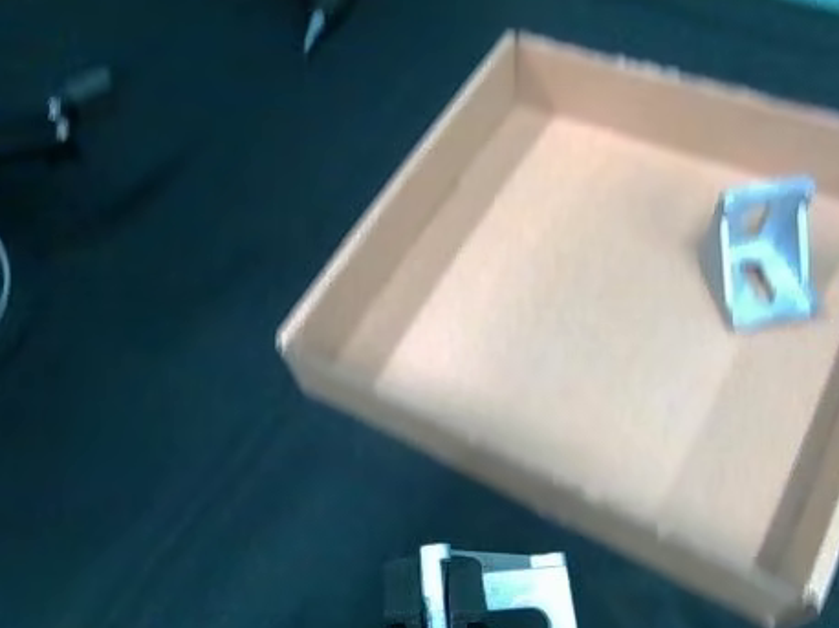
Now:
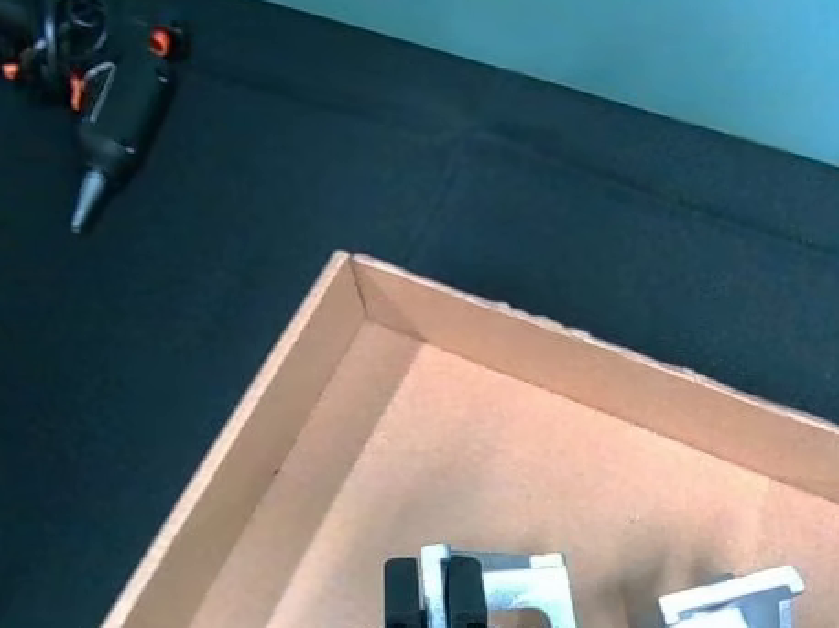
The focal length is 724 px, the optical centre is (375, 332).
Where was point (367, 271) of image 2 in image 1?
[525, 53]
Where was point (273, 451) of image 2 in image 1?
[457, 165]
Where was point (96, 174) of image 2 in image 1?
[320, 13]
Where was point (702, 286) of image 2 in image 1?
[756, 83]
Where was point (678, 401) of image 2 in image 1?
[735, 124]
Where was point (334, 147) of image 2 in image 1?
[487, 6]
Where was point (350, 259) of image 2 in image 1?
[515, 40]
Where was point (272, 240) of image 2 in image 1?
[444, 61]
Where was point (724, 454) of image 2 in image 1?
[767, 171]
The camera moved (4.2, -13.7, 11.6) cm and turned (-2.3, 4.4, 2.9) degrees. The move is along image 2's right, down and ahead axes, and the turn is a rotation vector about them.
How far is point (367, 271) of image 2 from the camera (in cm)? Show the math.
In image 1: (525, 53)
Lens distortion: small
Without the rotation = (525, 53) rotated by (2.3, -4.4, -2.9) degrees = (455, 17)
Parallax in y = 17 − 271 = -254 px
Pixels from centre = 17 − 332 = -315 px
Depth = (focal length × move down − pixels from centre × move ahead) / parallax = (724 × (-13.7) − (-315) × 11.6) / (-254) = (-9918.8 − (-3654)) / (-254) = -6264.8 / (-254) = 24.7 cm
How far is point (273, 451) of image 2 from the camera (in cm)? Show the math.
In image 1: (457, 165)
Lens distortion: small
Without the rotation = (457, 165) rotated by (2.3, -4.4, -2.9) degrees = (392, 132)
Parallax in y = 132 − 451 = -319 px
Pixels from centre = 132 − 332 = -200 px
Depth = (focal length × move down − pixels from centre × move ahead) / parallax = (724 × (-13.7) − (-200) × 11.6) / (-319) = (-9918.8 − (-2320)) / (-319) = -7598.8 / (-319) = 23.8 cm
